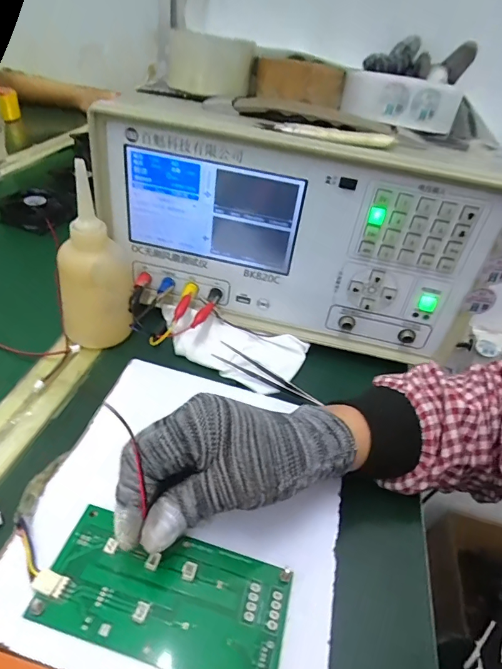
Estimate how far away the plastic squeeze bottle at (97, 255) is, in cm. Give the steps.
Edges: (81, 157), (101, 349)
Physical span ≈ 17.3 cm
Apparent span = √((101 - 81)² + (349 - 157)²) = 193 px
Focal length ≈ 420 px
Distance from the camera = focal length · physical span / apparent span = 420 · 17.3 / 193 = 37.6 cm
